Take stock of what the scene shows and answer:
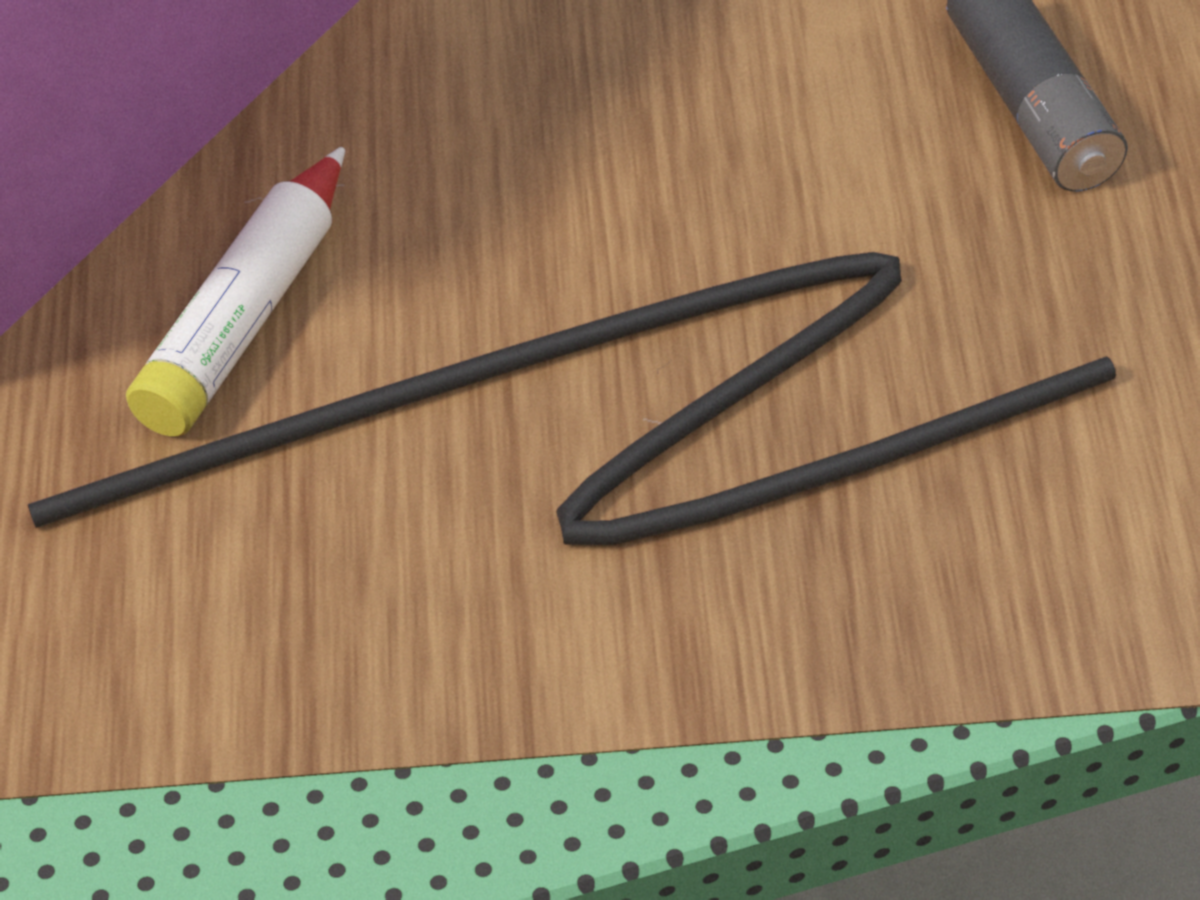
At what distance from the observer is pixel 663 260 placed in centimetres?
76.8

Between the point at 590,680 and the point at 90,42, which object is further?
the point at 90,42

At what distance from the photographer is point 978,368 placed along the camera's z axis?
0.740m

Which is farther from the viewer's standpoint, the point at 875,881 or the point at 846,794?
the point at 875,881

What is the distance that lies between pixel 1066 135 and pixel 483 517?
0.601ft

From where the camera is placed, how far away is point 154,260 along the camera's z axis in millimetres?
776

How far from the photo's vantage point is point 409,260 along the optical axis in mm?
772

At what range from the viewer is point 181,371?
727 millimetres

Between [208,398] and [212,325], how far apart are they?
0.060 ft

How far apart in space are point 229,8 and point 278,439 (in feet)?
0.423

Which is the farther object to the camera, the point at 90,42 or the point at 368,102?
the point at 368,102

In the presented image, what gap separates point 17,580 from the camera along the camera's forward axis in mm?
709

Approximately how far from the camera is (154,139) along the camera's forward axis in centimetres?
78.2

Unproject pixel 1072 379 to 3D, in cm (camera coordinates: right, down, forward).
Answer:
(11.5, -1.7, 72.8)

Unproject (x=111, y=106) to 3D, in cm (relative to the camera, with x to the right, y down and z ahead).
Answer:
(-12.4, -8.8, 76.0)

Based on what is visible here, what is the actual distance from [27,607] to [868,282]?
22.4cm

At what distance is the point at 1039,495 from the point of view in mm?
713
